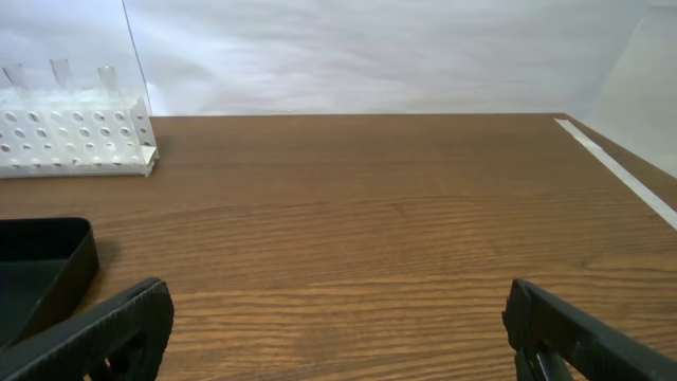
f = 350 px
- Would you say the white perforated plastic test-tube rack at pixel [74, 131] is left or right of the gripper?
- Left
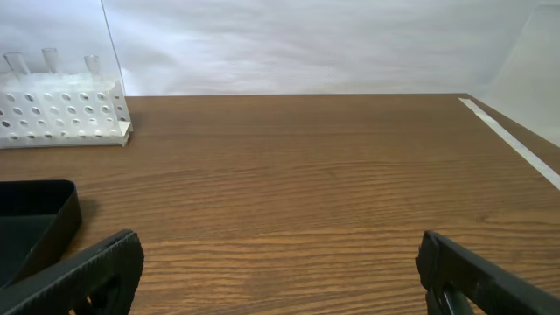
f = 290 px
- Would you say the white perforated plastic test-tube rack at pixel [65, 109] is left or right of the gripper?
- Left
